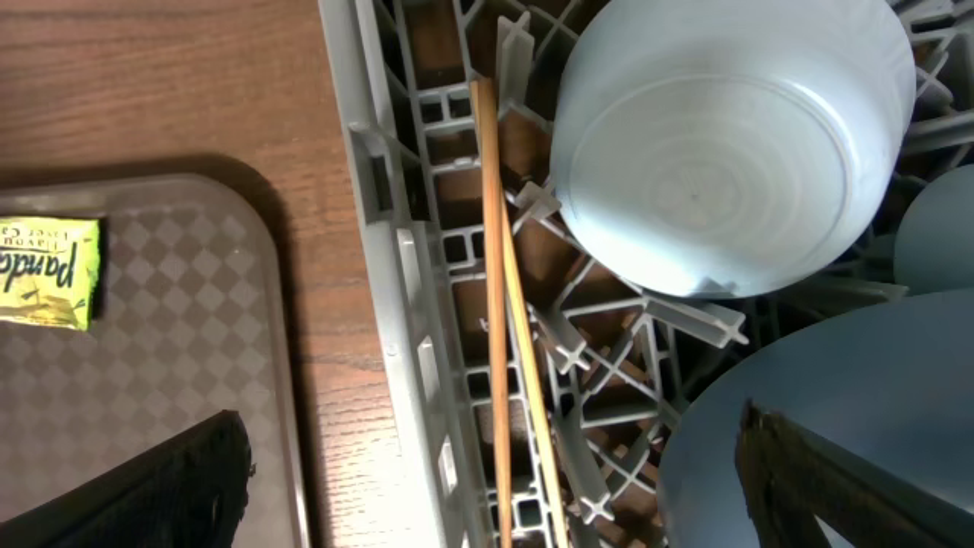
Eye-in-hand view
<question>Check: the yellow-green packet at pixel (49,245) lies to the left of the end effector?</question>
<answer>yes</answer>
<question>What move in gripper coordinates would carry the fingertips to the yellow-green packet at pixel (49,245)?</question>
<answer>0.221 m to the left / 0.020 m down / 0.158 m forward</answer>
